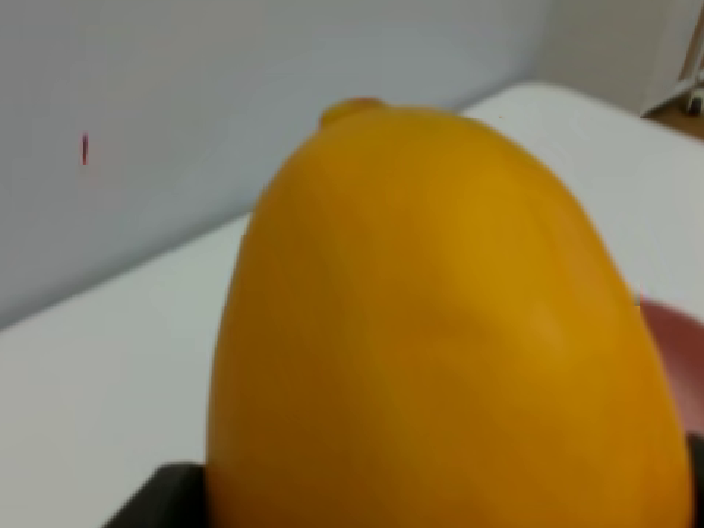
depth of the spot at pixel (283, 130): 52 cm.
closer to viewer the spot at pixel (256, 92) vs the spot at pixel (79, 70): The spot at pixel (79, 70).
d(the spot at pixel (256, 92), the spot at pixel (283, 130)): 4 cm.
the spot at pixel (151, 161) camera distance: 45 cm.
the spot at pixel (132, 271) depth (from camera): 46 cm.
